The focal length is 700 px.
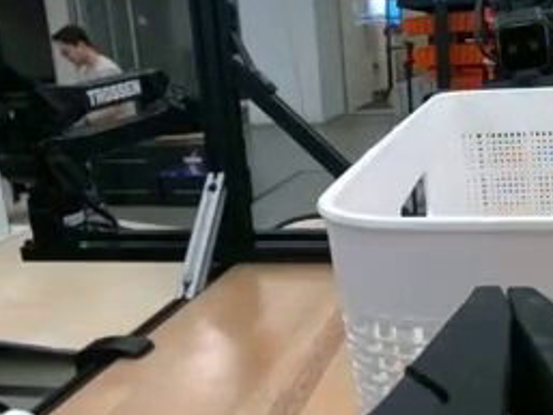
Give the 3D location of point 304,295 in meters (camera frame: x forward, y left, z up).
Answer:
(0.706, -0.030, -0.088)

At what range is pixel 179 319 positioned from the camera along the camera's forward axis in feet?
2.282

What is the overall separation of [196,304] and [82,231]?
25.8cm

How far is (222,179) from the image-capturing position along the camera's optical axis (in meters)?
0.807

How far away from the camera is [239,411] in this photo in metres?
0.516

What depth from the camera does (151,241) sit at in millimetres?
889

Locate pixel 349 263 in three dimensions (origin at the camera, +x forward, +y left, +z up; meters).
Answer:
(0.201, -0.021, -0.016)

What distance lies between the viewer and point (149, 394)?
0.563 metres

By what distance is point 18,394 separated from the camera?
91.42 inches

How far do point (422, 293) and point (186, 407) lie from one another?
37.4 cm

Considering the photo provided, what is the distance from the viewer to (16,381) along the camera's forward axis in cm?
242.3

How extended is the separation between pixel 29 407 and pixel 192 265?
0.239 meters

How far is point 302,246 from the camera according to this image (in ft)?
2.697

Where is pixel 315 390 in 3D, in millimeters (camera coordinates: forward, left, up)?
(526, -30, -136)

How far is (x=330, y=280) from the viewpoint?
73.2 centimetres

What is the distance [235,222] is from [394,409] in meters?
0.759

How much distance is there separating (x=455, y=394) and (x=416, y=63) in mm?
2625
